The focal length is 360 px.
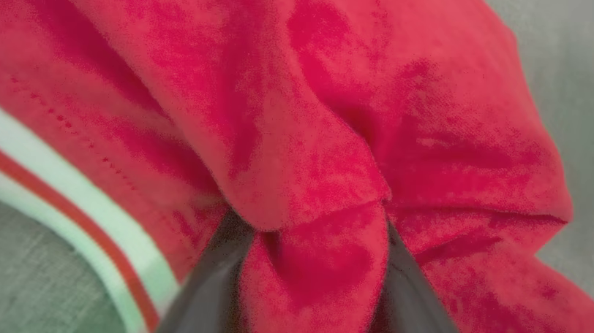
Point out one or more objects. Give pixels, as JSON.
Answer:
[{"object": "garment", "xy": [282, 65]}]

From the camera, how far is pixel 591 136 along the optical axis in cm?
21.3

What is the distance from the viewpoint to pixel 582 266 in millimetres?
167

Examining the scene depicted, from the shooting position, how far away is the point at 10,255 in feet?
0.291

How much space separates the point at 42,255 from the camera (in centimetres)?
9.1

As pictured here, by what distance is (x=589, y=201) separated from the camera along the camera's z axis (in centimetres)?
18.8

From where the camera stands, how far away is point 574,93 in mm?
222

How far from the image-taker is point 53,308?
0.087 meters
